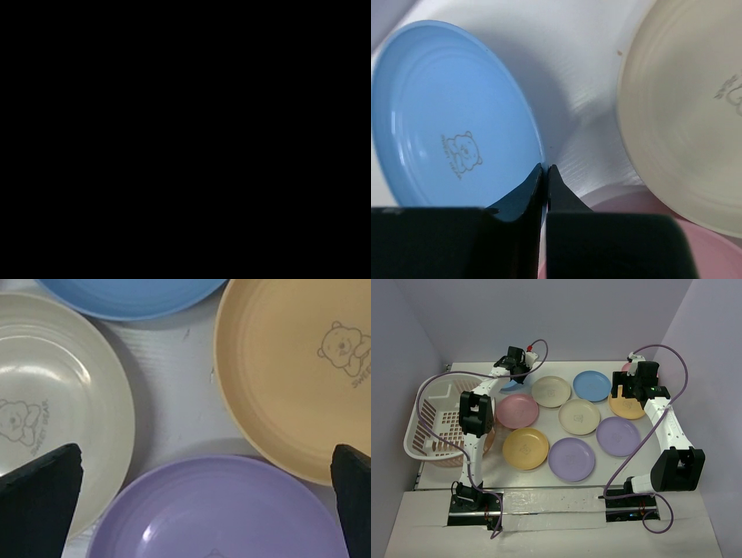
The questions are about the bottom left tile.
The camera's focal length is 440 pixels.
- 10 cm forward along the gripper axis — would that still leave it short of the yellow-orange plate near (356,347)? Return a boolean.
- True
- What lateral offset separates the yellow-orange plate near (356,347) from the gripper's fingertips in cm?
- 10.6 cm right
